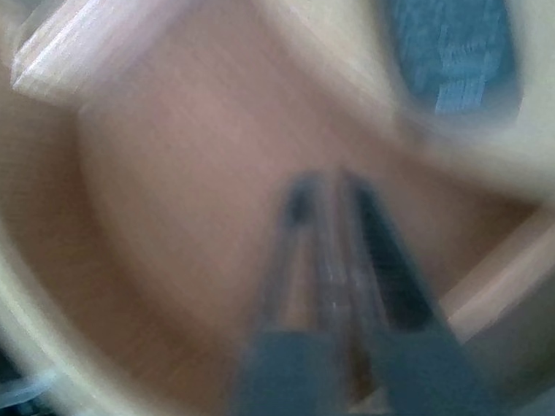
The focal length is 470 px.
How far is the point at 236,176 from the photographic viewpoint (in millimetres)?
311

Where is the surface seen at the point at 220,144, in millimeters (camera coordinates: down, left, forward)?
(-42, 38, 314)

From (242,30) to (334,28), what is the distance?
0.140m

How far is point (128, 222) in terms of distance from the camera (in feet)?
1.070

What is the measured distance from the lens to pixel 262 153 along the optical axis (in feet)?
1.014

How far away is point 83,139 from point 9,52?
7.8 centimetres

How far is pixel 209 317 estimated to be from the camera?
12.33 inches

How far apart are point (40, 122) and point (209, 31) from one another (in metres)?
0.126

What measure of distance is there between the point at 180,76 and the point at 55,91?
8.1 centimetres

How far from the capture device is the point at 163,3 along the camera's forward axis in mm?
301

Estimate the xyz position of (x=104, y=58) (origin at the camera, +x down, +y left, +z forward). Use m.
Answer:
(-0.099, 0.115, 0.309)

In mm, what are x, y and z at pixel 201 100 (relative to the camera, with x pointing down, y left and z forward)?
(-73, 52, 318)

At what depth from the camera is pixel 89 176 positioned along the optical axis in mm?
328

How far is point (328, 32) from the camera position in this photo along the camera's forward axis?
194 millimetres

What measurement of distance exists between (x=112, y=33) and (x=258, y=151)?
0.392 ft

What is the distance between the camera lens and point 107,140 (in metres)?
0.331

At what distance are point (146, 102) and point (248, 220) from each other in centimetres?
11.2

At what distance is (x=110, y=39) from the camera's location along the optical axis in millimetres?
299
